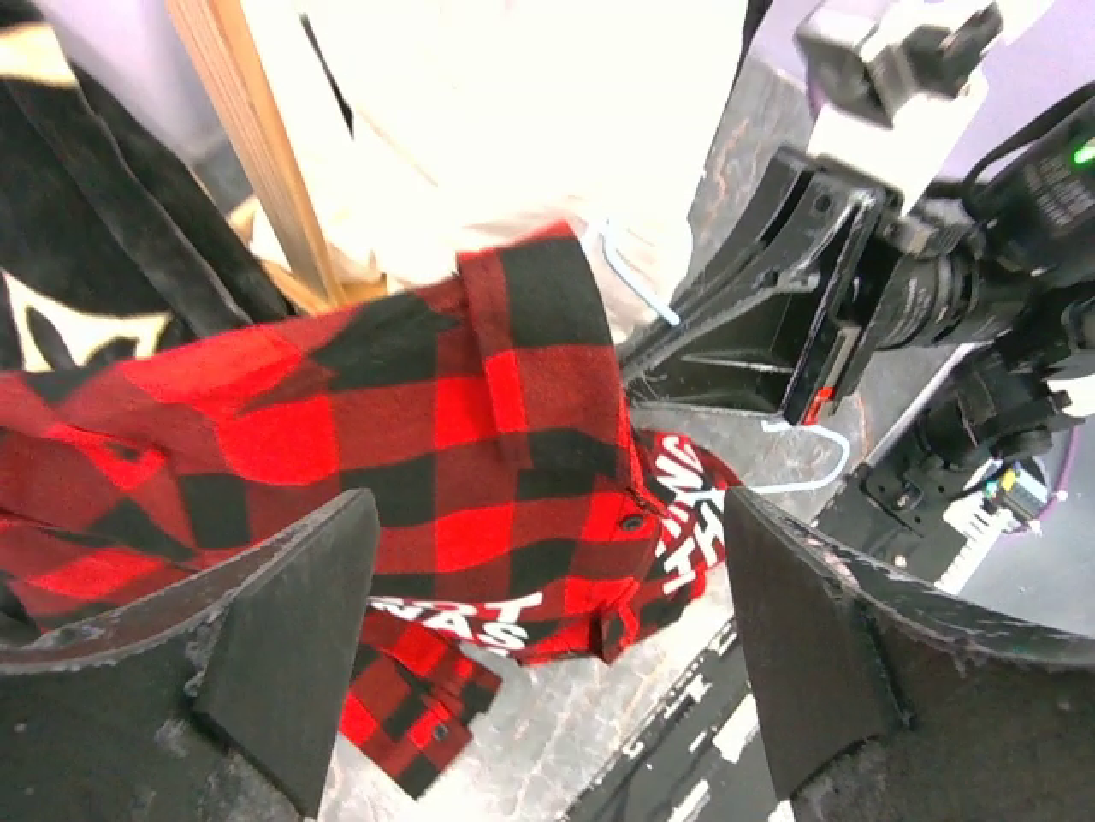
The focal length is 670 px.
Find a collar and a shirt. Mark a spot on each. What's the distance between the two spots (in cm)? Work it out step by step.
Collar: pixel (534, 298), depth ≈ 22.6 cm
Shirt: pixel (550, 535), depth ≈ 31.9 cm
Gap across the image ≈ 9.7 cm
Depth gap = 31.9 - 22.6 = 9.3 cm
Straight-line distance = √(gap across the image² + depth gap²) = √(9.7² + 9.3²) = 13.4 cm
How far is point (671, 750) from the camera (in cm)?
51.5
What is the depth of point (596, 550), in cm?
33.8
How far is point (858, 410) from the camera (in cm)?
63.6
